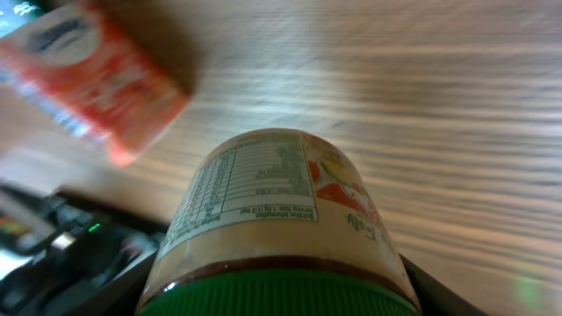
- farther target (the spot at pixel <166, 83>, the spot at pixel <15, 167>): The spot at pixel <15, 167>.
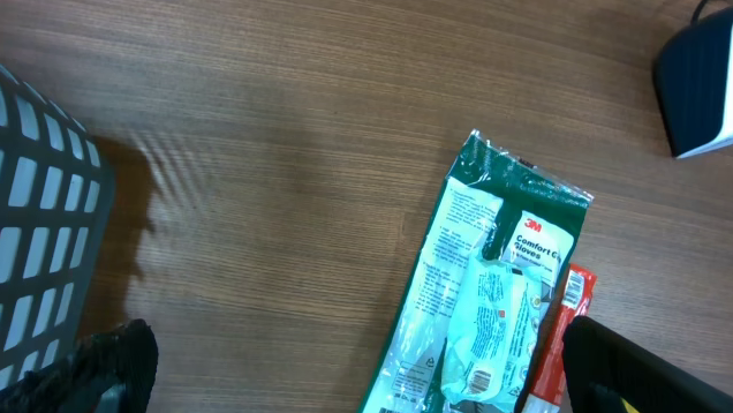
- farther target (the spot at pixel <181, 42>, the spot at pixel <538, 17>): The spot at pixel <538, 17>.
